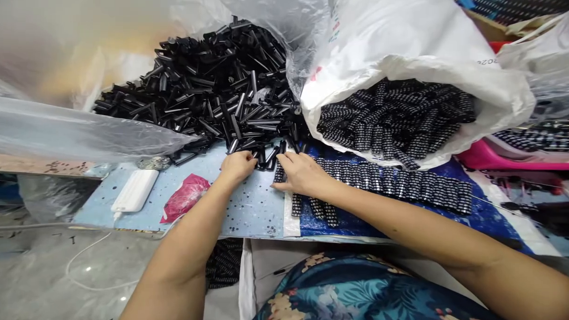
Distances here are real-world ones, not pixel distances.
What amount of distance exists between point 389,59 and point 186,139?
1.711ft

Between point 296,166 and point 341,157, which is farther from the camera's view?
point 341,157

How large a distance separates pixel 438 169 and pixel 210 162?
2.024 feet

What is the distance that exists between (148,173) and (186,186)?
0.562 feet

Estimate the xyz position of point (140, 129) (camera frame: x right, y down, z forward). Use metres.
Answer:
(-0.366, -0.104, 0.334)

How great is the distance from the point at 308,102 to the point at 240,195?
14.48 inches

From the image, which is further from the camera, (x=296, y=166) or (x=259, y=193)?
(x=259, y=193)

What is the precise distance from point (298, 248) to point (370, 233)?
0.176m

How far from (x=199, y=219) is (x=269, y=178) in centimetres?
20.4

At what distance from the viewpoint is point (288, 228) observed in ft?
1.050

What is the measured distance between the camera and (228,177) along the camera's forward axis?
299 millimetres

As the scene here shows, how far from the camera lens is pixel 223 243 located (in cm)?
71.4

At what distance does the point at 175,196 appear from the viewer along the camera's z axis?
1.056ft

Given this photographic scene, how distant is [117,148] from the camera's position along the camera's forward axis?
36.3 centimetres

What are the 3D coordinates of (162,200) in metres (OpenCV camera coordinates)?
(-0.335, 0.146, 0.368)

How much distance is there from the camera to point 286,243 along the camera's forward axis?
37.4 cm

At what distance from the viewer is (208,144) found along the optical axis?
1.404 feet

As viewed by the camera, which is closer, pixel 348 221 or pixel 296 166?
pixel 296 166

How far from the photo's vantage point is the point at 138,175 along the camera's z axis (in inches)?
14.79

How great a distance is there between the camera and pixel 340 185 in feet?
0.901

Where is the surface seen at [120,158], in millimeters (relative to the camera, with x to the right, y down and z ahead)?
(-472, -8, 372)
